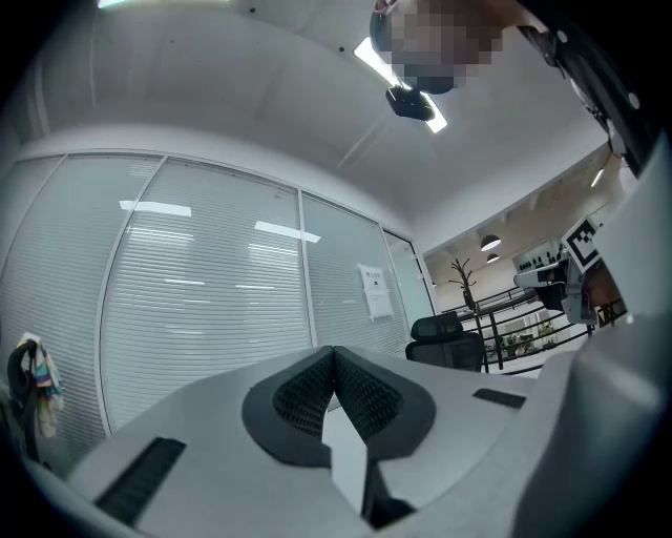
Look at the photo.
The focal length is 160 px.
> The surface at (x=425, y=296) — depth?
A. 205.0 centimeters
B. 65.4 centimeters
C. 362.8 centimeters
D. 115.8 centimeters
A
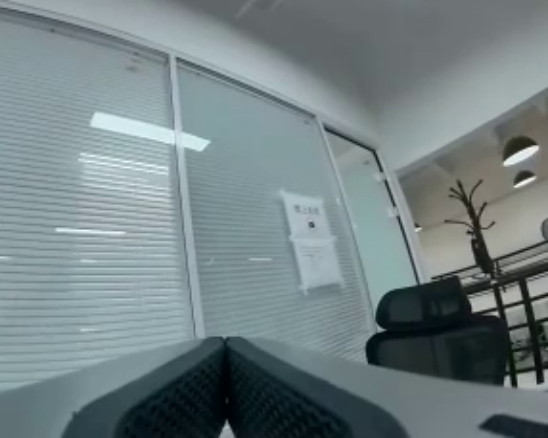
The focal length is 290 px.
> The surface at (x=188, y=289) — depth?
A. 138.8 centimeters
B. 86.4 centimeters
B
